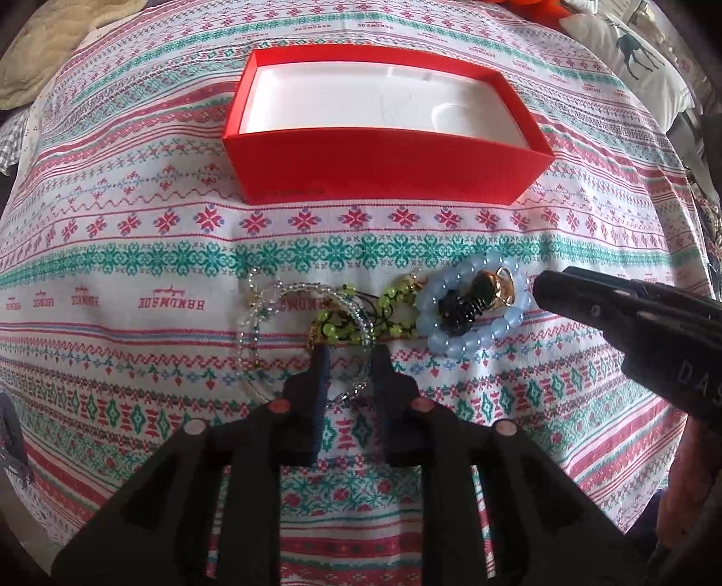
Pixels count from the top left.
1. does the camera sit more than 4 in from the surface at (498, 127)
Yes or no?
yes
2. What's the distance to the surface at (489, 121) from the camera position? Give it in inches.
5.5
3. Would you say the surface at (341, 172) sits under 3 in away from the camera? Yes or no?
no
